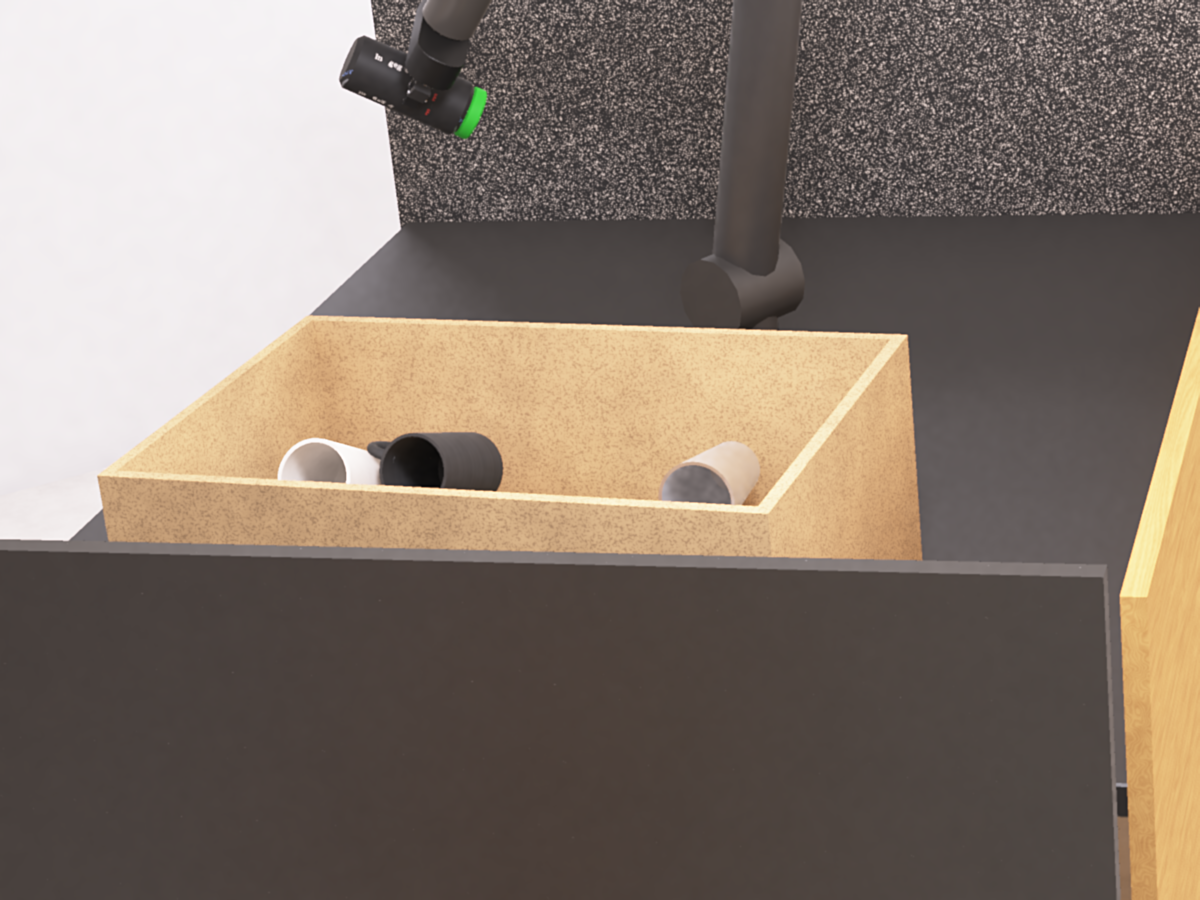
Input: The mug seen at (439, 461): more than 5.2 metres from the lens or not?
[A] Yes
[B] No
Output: B
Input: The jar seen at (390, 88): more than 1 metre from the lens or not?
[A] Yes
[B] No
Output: A
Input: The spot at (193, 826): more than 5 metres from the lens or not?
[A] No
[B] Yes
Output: A
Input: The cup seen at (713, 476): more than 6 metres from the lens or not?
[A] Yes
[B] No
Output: B
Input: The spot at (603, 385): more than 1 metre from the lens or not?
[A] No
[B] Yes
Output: B
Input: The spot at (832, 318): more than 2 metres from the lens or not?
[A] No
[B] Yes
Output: B
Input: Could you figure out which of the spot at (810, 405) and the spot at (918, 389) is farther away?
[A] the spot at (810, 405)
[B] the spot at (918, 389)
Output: B
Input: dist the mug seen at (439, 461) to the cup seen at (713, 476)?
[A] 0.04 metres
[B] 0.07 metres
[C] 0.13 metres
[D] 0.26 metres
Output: D
